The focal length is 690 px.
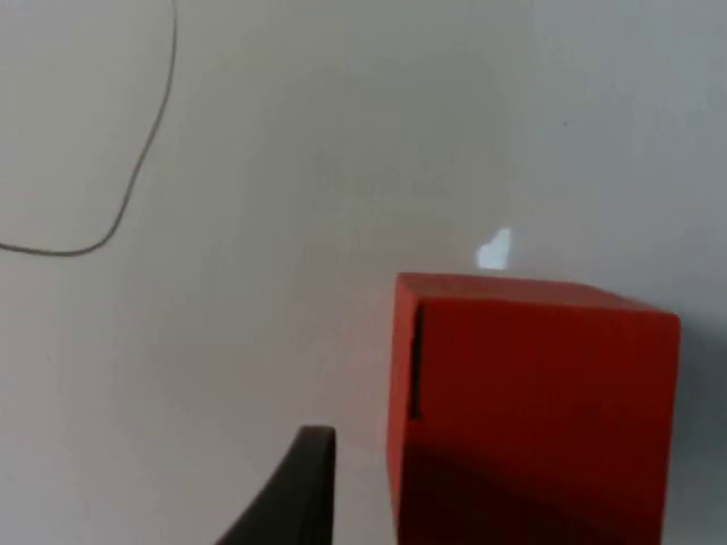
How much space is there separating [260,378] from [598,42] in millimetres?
124

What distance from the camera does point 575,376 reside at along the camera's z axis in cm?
12.6

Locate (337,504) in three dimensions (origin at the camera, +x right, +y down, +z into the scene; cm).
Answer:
(-0.7, 5.7, 18.6)

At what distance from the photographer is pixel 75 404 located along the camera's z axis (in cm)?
18.5

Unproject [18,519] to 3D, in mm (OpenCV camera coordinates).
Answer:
(-92, 61, 187)

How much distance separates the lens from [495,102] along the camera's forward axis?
181mm

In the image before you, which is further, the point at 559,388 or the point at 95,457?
the point at 95,457

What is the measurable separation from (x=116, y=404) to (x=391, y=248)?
8.4cm

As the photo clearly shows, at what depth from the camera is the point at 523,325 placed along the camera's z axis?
12.5 centimetres

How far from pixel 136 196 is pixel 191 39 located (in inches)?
1.70

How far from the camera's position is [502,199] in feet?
0.597

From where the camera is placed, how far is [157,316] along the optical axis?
183mm

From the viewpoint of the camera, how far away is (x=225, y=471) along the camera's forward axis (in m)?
0.186

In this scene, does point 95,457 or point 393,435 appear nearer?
point 393,435

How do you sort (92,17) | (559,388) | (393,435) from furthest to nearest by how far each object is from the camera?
(92,17)
(393,435)
(559,388)

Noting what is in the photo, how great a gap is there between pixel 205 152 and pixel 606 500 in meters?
0.126

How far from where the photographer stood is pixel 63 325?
0.184 metres

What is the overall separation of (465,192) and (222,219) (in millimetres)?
64

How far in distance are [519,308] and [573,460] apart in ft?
0.097

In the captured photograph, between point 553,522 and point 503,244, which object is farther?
point 503,244

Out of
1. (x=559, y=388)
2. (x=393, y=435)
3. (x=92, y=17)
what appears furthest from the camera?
(x=92, y=17)

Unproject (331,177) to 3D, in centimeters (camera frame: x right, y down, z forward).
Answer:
(-0.8, -3.0, 18.2)

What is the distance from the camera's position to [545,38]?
18.0 centimetres
